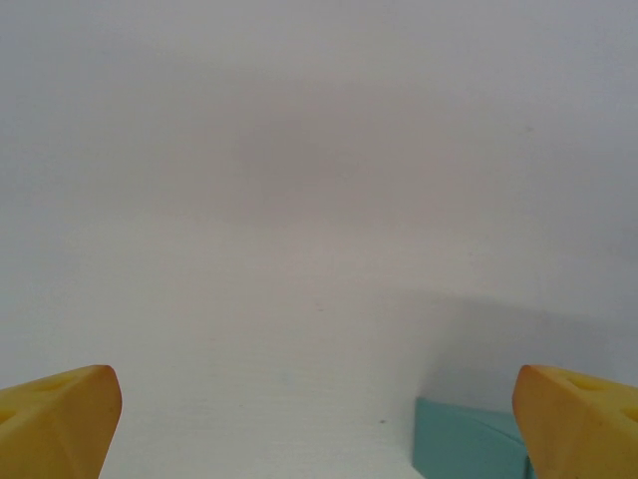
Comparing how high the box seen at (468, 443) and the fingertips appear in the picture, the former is lower.
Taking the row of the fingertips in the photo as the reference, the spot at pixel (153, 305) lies above it.
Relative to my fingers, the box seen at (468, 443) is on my right.
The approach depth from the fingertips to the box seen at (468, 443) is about 6 centimeters.
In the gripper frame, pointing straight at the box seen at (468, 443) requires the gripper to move down.
